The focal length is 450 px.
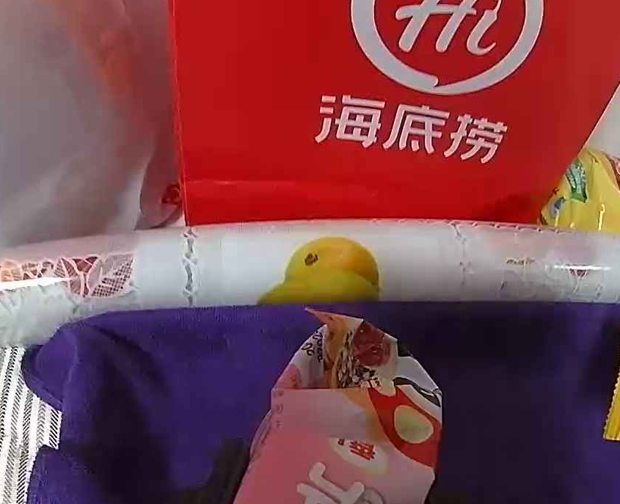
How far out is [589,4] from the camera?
0.511ft

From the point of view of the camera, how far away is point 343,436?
0.09m

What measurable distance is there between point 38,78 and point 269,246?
124 millimetres

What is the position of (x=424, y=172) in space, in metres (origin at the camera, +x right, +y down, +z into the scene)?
(0.059, -0.044, 0.231)

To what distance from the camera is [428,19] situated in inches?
6.55

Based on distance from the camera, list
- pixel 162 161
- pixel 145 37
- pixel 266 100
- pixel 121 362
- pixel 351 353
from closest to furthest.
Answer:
pixel 351 353, pixel 121 362, pixel 266 100, pixel 145 37, pixel 162 161

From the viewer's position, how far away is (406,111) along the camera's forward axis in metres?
0.20

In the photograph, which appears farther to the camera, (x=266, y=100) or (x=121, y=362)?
(x=266, y=100)

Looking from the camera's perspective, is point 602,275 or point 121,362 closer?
point 121,362

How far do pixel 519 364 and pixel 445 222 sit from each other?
0.09 m

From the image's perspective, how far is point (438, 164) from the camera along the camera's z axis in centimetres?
22.8

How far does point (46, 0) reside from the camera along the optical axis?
138mm

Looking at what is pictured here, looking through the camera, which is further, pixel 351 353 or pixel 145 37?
pixel 145 37

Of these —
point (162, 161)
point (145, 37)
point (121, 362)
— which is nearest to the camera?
point (121, 362)

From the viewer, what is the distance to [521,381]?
0.703 ft

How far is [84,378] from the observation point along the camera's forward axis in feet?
0.51

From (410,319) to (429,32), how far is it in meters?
0.13

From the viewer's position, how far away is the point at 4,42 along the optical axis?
0.420 feet

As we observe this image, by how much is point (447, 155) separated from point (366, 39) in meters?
0.08

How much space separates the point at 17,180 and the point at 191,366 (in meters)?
0.12

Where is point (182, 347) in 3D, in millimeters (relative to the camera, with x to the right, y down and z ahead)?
(-55, 39, 184)

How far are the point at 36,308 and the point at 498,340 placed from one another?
22.2 cm

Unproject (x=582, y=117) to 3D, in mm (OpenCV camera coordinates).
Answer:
(145, -81, 207)
